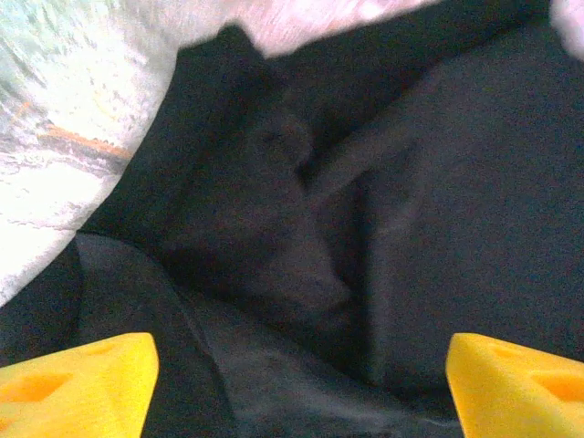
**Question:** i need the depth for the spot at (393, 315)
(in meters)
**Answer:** 0.262

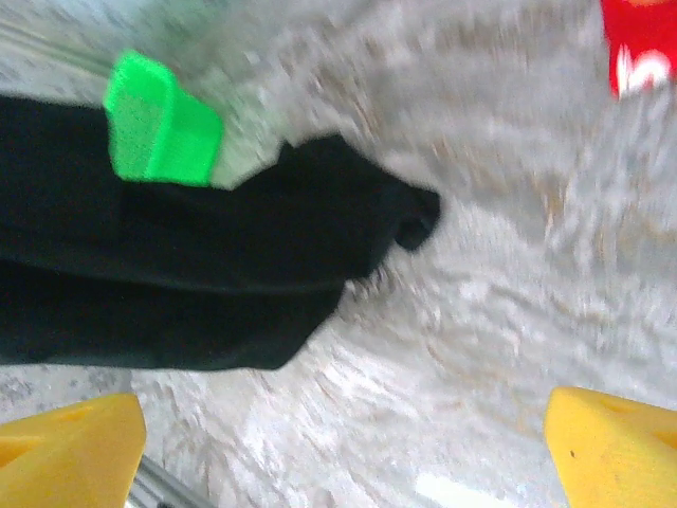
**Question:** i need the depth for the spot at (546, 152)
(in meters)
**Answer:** 0.288

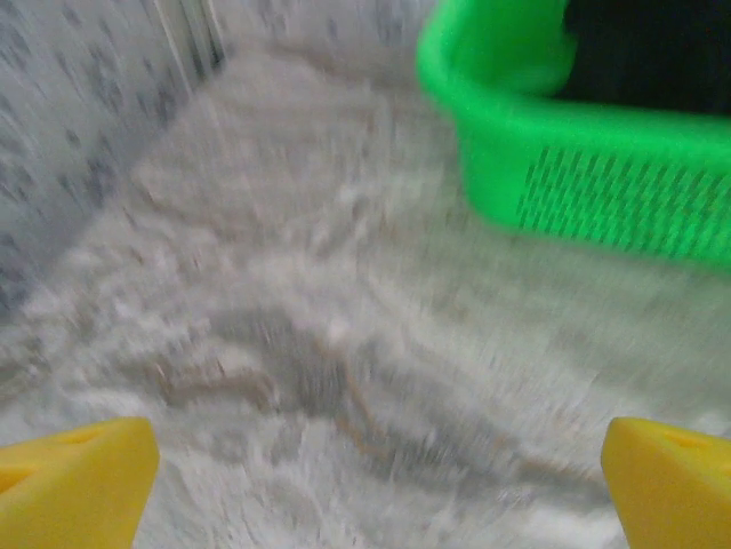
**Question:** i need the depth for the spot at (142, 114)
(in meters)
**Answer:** 0.408

